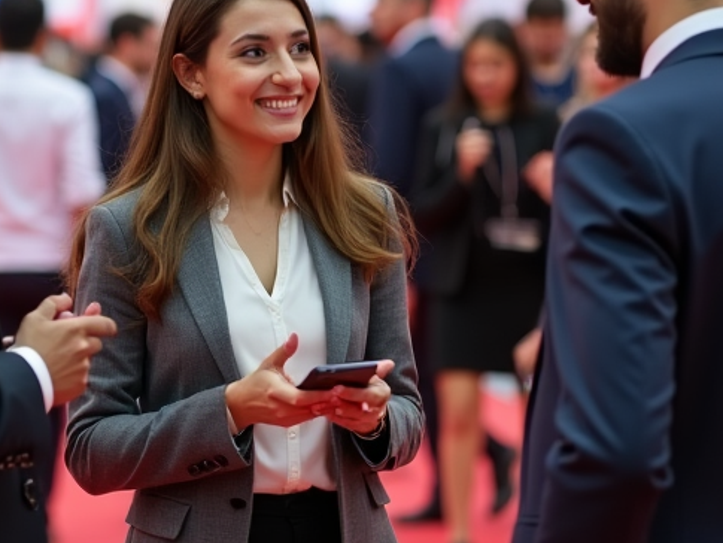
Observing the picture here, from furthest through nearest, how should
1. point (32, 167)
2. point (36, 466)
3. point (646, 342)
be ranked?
point (32, 167) > point (36, 466) > point (646, 342)

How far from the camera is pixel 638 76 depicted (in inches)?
79.7

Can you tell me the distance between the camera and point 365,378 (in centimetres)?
219

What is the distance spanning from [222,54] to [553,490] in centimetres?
96

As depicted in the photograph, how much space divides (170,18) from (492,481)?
184 inches

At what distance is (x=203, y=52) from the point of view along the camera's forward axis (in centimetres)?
256

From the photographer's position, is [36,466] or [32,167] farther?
[32,167]

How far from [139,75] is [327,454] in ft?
28.4

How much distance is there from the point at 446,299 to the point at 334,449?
3.32 metres

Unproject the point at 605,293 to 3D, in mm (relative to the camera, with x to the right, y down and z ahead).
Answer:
(239, 21, 1792)

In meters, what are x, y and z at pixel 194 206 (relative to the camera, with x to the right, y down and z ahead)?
(-0.23, -0.09, 2.51)

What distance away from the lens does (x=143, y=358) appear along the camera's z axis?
8.16ft

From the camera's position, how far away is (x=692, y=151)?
6.06 feet

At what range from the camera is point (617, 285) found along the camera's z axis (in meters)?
1.79

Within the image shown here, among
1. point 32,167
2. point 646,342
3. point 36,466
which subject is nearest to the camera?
point 646,342

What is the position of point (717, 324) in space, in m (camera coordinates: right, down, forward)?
(0.36, 0.05, 1.87)

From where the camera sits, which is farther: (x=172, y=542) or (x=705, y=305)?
(x=172, y=542)

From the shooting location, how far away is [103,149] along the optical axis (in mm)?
7578

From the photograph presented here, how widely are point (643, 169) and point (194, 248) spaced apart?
82 cm

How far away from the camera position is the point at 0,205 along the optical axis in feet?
19.6

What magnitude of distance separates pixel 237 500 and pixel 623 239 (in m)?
0.77

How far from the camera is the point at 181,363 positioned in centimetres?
242
